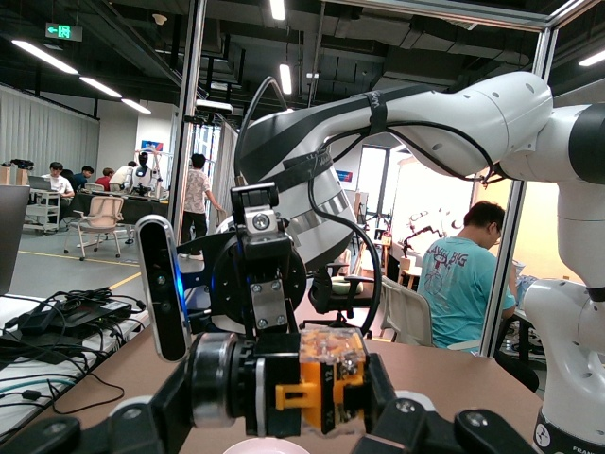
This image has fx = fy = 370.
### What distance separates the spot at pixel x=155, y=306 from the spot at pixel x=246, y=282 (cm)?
The segment joining the spot at pixel x=155, y=306 and the spot at pixel x=246, y=282 has a length of 7.8cm.

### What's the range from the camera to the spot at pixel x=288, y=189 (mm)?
The estimated depth of the spot at pixel x=288, y=189 from the camera is 388mm.

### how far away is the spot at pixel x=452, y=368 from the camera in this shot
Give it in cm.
The camera sees the spot at pixel x=452, y=368 at a depth of 122.8cm.

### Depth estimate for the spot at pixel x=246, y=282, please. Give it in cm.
Along the camera's viewing axis, the spot at pixel x=246, y=282 is 23.7cm out.

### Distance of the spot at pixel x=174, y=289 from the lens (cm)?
From where the picture was taken, the spot at pixel x=174, y=289 is about 26.5cm away.

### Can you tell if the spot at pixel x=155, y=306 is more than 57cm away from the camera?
no

